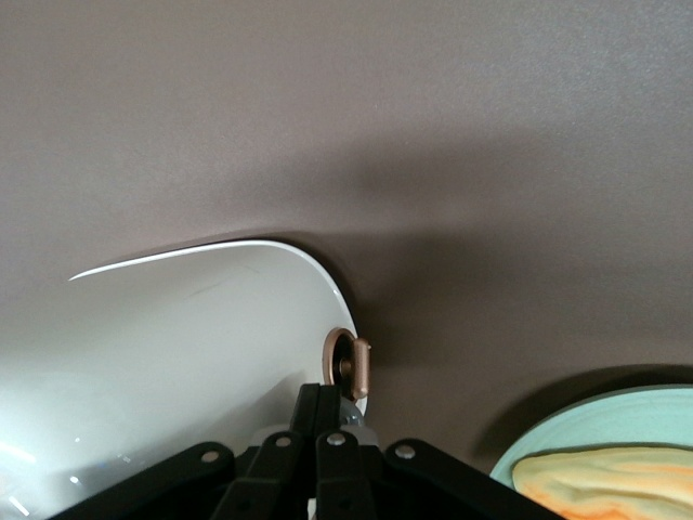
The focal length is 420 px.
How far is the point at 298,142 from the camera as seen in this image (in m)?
0.225

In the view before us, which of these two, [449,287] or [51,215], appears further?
[51,215]

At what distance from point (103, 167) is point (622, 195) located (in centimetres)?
29.9

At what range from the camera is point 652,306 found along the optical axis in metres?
0.194

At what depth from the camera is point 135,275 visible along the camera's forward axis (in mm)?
232

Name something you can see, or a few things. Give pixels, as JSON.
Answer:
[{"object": "copper ring knob", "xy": [349, 363]}]

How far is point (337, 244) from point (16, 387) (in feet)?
0.499

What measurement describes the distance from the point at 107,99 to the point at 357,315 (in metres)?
0.204

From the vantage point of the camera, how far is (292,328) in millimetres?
193

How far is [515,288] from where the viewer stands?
0.212 meters

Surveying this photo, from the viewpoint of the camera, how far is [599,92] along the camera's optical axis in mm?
176

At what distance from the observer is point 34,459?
0.114 meters

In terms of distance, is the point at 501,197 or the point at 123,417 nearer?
the point at 123,417

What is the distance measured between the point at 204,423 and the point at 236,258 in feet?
0.334

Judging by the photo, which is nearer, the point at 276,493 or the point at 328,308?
the point at 276,493

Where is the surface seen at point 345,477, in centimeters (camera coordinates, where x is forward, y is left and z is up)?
(9.0, 0.1, -4.7)

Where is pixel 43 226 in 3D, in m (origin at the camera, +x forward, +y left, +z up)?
(0.307, 0.228, 0.025)

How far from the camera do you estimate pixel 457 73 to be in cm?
19.1
